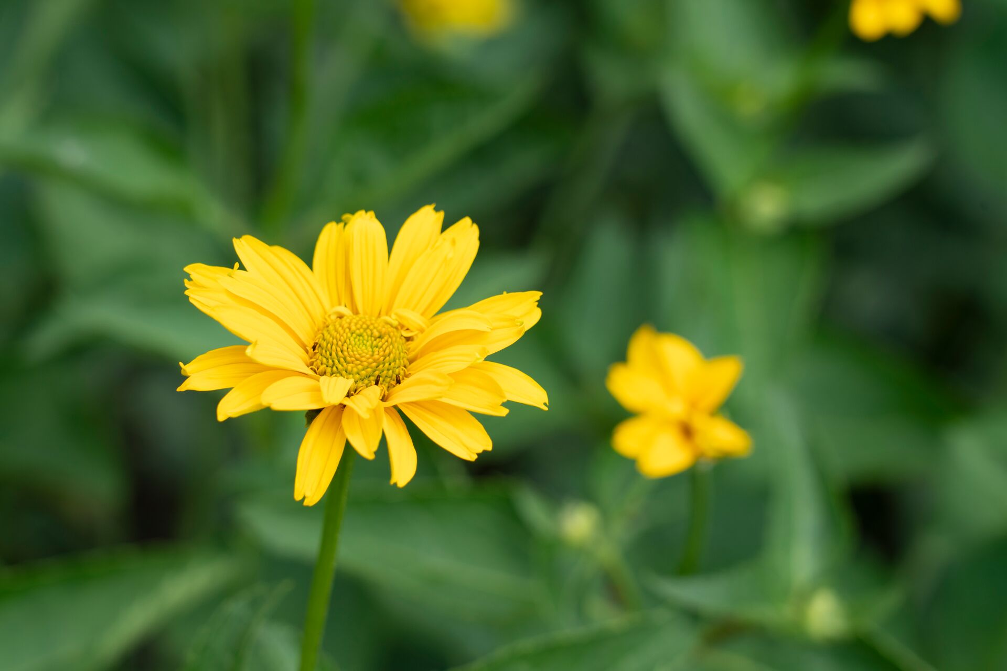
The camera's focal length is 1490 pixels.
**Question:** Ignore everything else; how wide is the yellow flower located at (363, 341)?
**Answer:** approx. 6.4 centimetres

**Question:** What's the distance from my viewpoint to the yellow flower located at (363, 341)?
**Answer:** approx. 26.7 centimetres

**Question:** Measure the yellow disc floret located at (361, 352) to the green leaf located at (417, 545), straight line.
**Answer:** approx. 12.0 centimetres

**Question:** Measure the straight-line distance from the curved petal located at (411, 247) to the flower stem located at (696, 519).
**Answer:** approx. 11.1 centimetres

